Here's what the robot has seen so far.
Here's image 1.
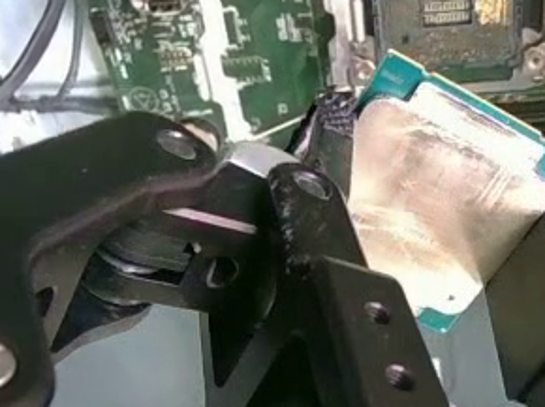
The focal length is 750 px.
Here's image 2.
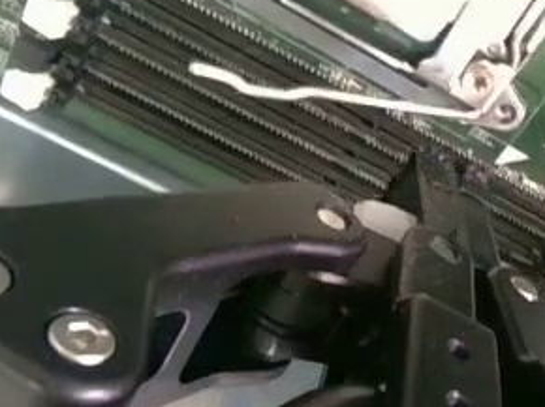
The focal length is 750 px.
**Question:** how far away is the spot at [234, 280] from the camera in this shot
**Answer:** 0.097 metres.

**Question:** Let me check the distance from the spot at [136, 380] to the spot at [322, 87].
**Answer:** 0.130 metres.

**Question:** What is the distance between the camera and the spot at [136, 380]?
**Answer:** 0.071 metres.

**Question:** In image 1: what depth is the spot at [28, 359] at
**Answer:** 0.067 metres.

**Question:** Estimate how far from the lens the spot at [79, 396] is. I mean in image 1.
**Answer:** 0.273 metres.

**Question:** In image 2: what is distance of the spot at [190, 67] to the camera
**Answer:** 0.193 metres.

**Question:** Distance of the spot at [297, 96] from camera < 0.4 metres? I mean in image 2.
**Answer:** Yes.

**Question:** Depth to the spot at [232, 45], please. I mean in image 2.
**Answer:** 0.188 metres.

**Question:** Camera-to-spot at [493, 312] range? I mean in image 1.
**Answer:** 0.144 metres.

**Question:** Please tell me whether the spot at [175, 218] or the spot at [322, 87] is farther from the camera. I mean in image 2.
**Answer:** The spot at [322, 87].

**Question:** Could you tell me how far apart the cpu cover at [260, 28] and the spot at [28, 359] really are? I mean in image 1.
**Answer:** 0.257 metres.

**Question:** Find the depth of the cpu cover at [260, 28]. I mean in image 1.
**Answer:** 0.309 metres.

